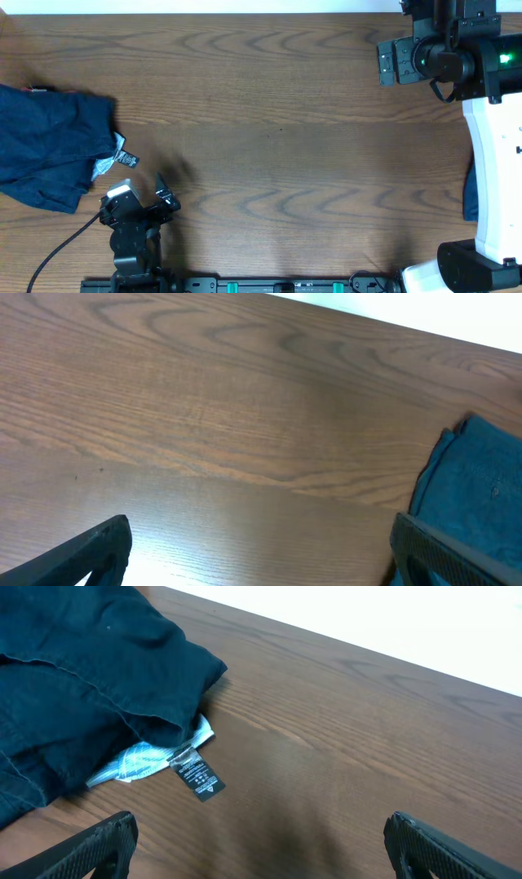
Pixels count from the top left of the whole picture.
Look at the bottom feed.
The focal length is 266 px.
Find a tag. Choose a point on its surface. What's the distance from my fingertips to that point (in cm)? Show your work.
Where the fingertips would meet: pixel (260, 826), depth: about 9.5 cm
Tag: pixel (198, 777), depth: about 26.7 cm
Ahead = object depth - fingertip depth = 26.7 - 9.5 = 17.2 cm
Right of the fingertips: about -6.4 cm
Down from the fingertips: about 1.1 cm
Distance = sqrt(ahead^2 + right^2 + down^2) = sqrt(17.2^2 + (-6.4)^2 + 1.1^2) = 18.4 cm
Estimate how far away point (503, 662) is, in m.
0.495
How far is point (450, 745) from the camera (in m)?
0.372
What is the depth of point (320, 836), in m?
0.244
